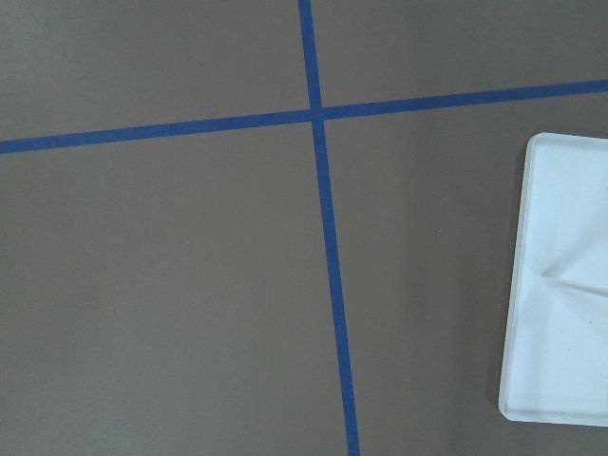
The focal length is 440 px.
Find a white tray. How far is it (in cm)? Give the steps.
Position in the image: (554, 380)
Endpoints: (553, 134), (553, 422)
Size in pixels = 422 - 134 = 288 px
Actual size ≈ 24.4 cm
Depth = focal length · actual size / size in pixels = 440 · 24.4 / 288 = 37.3 cm
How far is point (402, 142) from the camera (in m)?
0.363
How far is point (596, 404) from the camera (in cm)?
37.9
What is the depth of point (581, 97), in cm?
36.8
